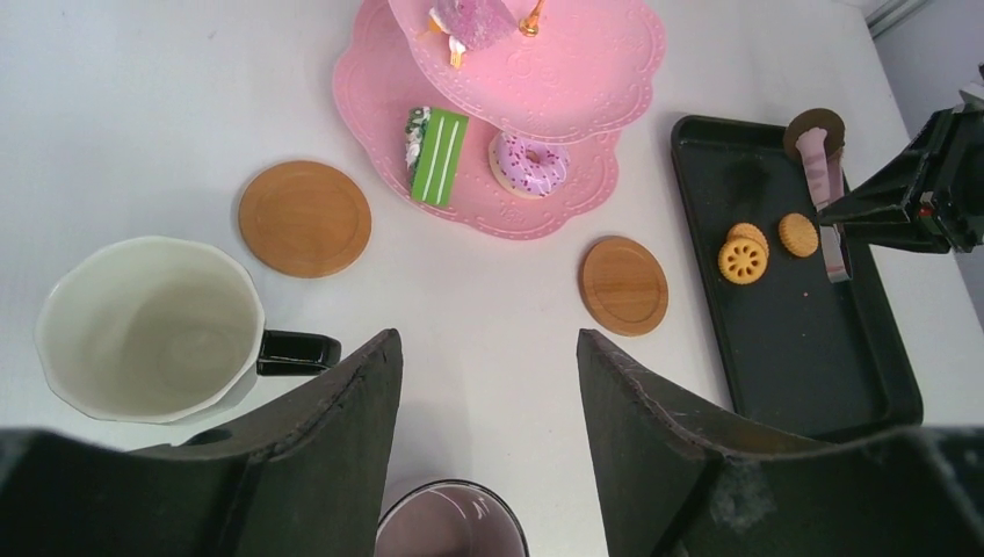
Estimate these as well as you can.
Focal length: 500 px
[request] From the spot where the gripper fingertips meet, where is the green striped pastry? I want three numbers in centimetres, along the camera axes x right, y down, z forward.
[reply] (-4.2, -13.2, 22.1)
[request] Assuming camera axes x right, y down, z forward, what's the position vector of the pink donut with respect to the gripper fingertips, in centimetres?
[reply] (2.8, -11.3, 25.4)
